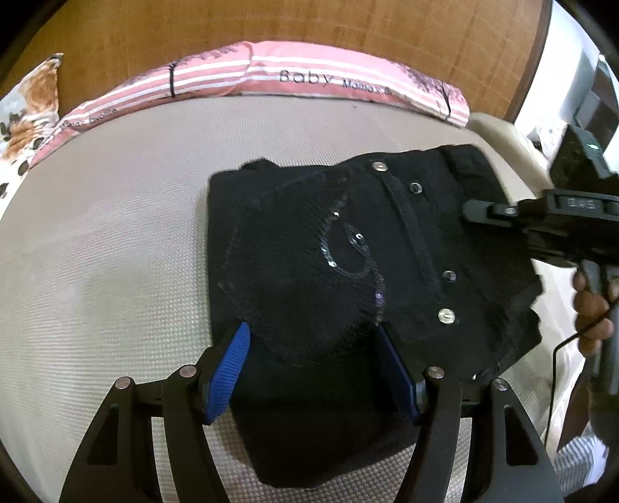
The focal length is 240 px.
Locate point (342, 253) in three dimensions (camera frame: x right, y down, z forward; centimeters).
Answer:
(1.9, -0.3, 13.7)

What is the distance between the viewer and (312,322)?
0.121 meters

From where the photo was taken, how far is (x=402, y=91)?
37.0 centimetres

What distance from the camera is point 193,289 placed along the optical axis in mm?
154

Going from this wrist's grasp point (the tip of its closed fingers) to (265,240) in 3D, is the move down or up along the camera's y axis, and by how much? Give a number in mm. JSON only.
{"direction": "up", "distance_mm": 46}

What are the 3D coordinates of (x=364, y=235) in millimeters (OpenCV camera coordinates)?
(33, -15, 144)

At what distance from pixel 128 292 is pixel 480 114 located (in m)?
0.902

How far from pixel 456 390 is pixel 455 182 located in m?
0.164

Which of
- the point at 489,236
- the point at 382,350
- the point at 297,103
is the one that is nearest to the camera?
the point at 382,350

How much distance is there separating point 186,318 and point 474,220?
217 millimetres

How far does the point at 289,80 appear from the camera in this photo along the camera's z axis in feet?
1.059

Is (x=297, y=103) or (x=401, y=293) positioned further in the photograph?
(x=297, y=103)

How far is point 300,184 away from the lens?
158mm

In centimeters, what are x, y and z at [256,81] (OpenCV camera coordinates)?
(-9.1, -30.1, 31.4)

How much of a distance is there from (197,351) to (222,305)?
0.129ft

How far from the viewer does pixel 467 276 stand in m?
0.139

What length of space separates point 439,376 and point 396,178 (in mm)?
142

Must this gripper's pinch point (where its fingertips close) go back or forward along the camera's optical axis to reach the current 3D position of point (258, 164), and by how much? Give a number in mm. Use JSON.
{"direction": "forward", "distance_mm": 55}

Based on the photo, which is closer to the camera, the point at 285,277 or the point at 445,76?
the point at 285,277

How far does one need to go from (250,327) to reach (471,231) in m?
0.170

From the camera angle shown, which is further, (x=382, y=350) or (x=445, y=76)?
(x=445, y=76)

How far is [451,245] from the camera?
0.487ft

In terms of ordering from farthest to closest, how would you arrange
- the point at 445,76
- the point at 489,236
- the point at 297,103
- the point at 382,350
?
the point at 445,76
the point at 297,103
the point at 489,236
the point at 382,350

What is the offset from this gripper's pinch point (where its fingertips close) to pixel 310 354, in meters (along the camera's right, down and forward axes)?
(0.000, 0.013, -0.017)

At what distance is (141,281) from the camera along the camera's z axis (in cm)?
14.9

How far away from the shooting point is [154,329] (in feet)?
0.437

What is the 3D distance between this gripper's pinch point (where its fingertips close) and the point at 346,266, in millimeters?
37
